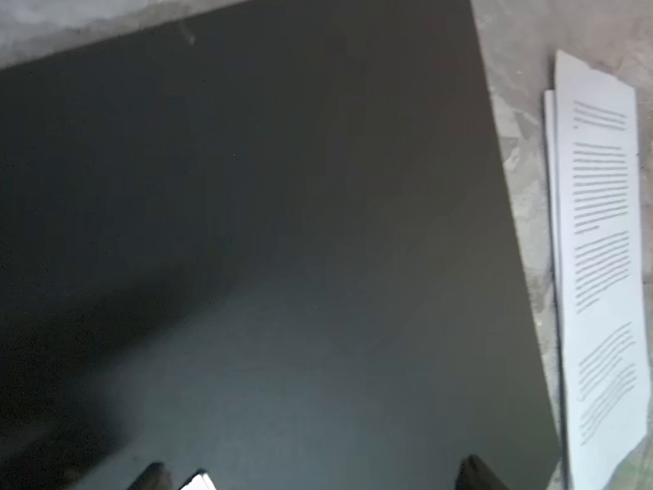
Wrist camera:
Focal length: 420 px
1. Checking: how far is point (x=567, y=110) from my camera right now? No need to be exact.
Looks like 30 cm.
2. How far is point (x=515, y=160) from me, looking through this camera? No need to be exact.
Approximately 26 cm.
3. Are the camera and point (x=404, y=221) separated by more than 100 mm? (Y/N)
Y
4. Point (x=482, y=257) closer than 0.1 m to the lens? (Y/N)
N
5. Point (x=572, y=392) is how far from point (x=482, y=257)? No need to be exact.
About 16 cm, straight-line.
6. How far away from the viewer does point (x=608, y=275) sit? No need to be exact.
Maybe 37 cm.
